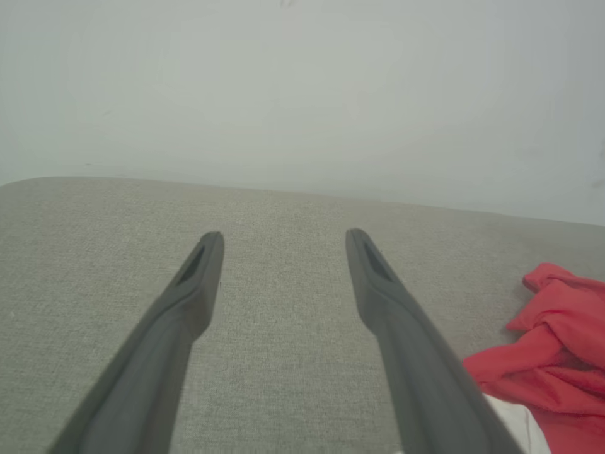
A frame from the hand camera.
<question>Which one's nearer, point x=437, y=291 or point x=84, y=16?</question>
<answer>Point x=437, y=291</answer>
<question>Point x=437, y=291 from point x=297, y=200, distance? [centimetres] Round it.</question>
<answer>22 cm</answer>
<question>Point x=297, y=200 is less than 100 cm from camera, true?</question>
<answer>Yes</answer>
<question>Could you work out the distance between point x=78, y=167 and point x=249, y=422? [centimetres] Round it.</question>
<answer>63 cm</answer>
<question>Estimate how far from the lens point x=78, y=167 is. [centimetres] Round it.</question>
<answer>60 cm</answer>
